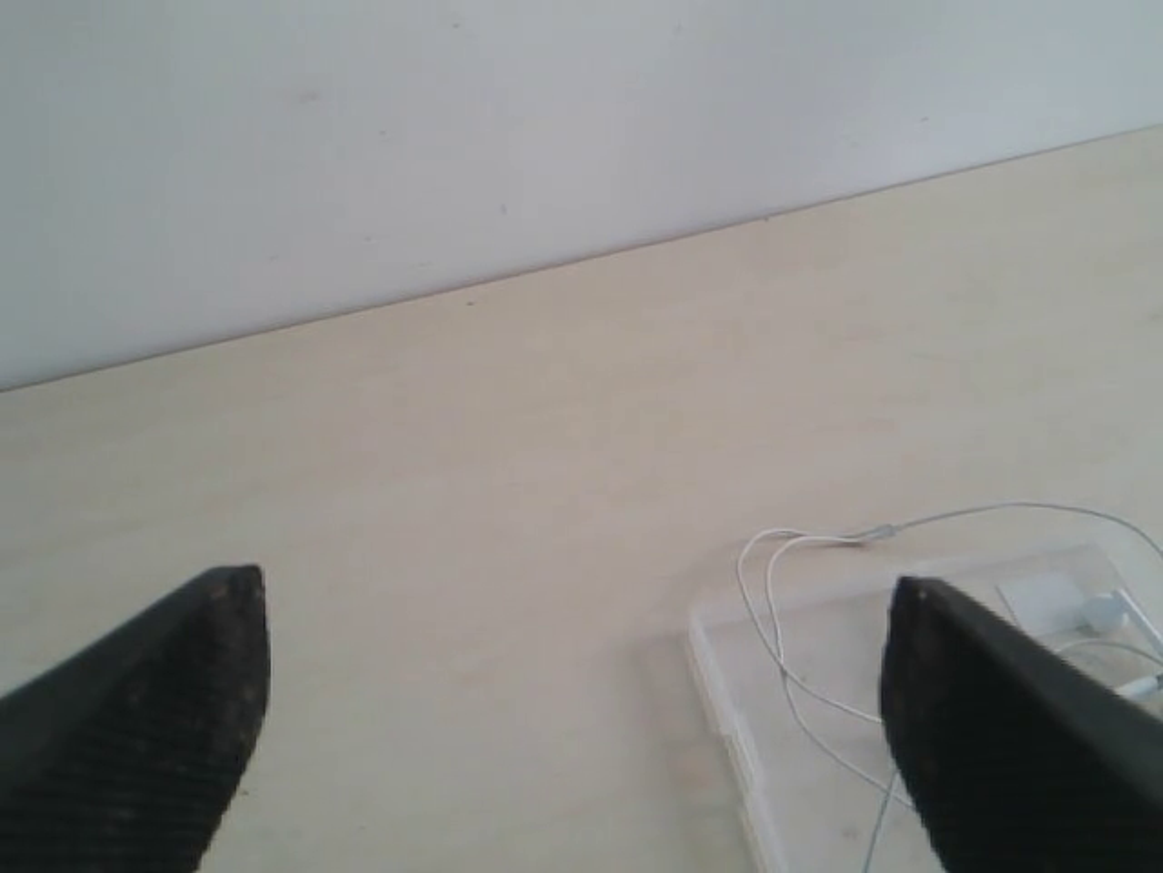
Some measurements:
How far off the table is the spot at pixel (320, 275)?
About 2.6 cm
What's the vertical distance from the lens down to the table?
About 33.9 cm
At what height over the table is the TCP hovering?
About 22.7 cm
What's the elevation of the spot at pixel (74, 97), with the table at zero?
About 14.3 cm
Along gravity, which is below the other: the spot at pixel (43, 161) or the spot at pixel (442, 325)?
The spot at pixel (442, 325)
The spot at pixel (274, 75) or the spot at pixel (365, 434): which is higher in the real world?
The spot at pixel (274, 75)
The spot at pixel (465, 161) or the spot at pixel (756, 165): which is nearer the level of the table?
The spot at pixel (756, 165)
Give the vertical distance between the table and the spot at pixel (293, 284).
About 2.4 cm
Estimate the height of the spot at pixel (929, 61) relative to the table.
About 8.3 cm
